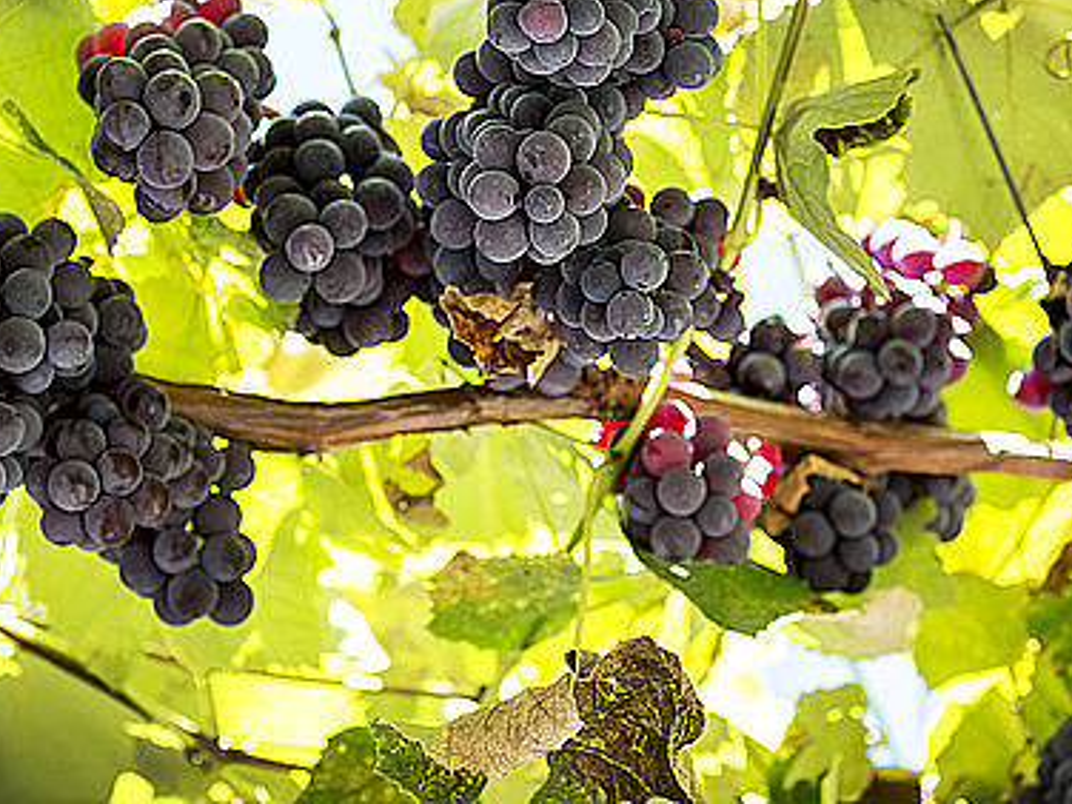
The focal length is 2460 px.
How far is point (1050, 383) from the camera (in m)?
0.979
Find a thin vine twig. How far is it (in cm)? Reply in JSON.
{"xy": [950, 41], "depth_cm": 101.0}
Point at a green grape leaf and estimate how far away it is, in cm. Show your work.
Location: (831, 141)
Edge pixels: (813, 235), (859, 84)
Span in pixels = √((859 - 813)² + (235 - 84)²) = 158 px
Actual span ≈ 5.6 cm
Depth = focal length × actual span / span in pixels = 2460 × 5.6 / 158 = 87.2 cm
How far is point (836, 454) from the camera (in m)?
0.993
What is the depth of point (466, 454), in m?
1.139
